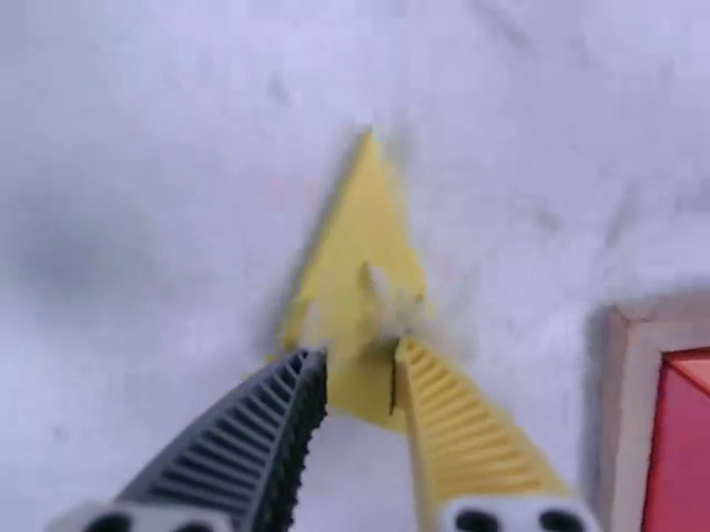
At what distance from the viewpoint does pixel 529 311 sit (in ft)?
0.43

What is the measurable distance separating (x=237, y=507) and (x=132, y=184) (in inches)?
3.04

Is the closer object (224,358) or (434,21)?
(434,21)

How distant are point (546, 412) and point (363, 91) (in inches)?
4.06

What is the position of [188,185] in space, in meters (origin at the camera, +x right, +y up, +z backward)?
(-0.037, 0.018, -0.121)

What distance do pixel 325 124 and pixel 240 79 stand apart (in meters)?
0.02

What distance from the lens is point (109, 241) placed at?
12.8 centimetres

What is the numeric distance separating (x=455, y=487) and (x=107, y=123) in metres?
0.10

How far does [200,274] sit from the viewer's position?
13.1cm

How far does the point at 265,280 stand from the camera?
0.13 metres

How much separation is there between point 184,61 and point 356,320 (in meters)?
0.07

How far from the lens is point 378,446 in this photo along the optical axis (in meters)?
0.15

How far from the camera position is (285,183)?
0.393ft

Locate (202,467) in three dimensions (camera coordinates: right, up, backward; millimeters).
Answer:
(-25, -36, -88)

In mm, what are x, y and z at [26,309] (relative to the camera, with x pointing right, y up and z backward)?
(-86, -14, -138)

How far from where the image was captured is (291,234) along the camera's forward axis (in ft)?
0.41

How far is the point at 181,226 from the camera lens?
12.5 cm

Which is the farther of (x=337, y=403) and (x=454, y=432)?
(x=337, y=403)

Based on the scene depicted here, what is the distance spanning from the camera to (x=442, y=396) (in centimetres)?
11.0

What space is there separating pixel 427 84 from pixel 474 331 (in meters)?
0.07
